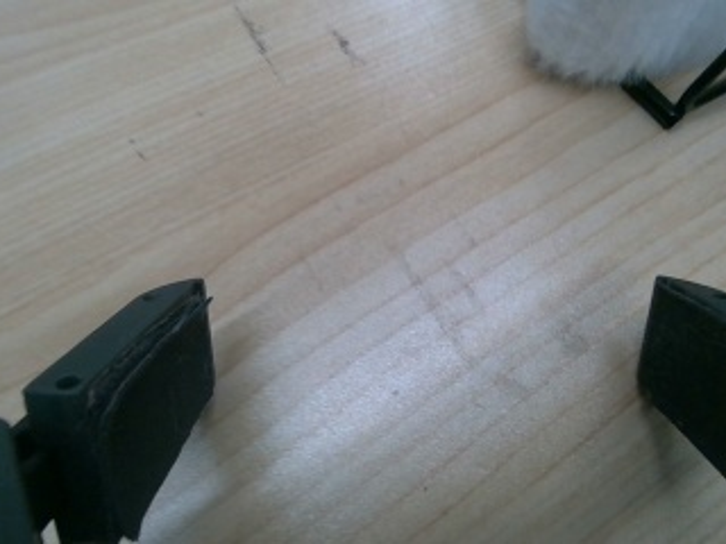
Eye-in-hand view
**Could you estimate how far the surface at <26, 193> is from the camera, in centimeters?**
12.7

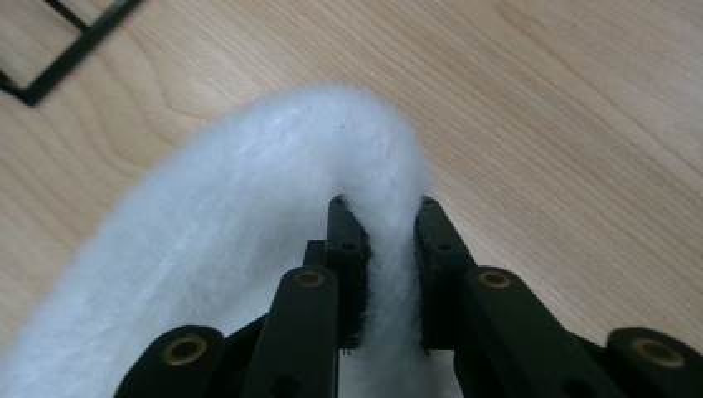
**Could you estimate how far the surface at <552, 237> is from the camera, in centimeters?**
12.0

